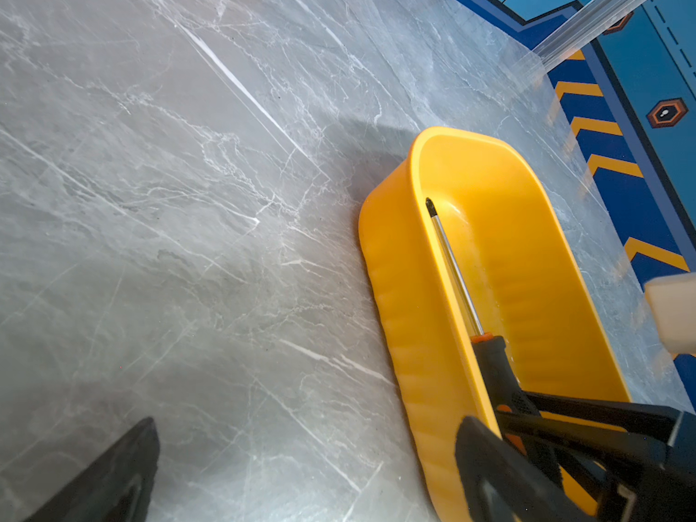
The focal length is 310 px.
Of pixel (x=585, y=110) and pixel (x=101, y=186), which lies nearer to the camera?
Answer:
I'd say pixel (x=101, y=186).
Pixel (x=426, y=213) vs pixel (x=637, y=118): is the first one nearer the camera?
Answer:
Yes
I need to know which of pixel (x=316, y=90) and pixel (x=316, y=442) is farther from the camera.
Answer:
Pixel (x=316, y=90) is further away.
Estimate how far from the lens pixel (x=280, y=415) is. Report lengths in m.
Answer:
Somewhere near 0.16 metres.
Distance between pixel (x=280, y=415) and pixel (x=101, y=186) please
Report lengths in m.
Answer:
About 0.14 metres.
